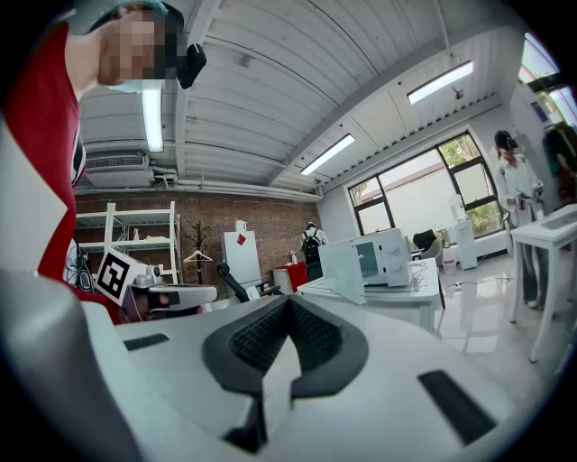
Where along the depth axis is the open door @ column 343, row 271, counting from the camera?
The depth is 0.529 meters.
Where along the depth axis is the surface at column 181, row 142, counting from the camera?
The depth is 1.391 meters.
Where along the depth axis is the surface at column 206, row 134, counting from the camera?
The depth is 1.614 meters.
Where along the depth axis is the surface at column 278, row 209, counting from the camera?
The depth is 3.472 meters.
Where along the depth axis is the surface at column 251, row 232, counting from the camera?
The depth is 2.285 meters.
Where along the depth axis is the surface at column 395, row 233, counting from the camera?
The depth is 0.471 meters.
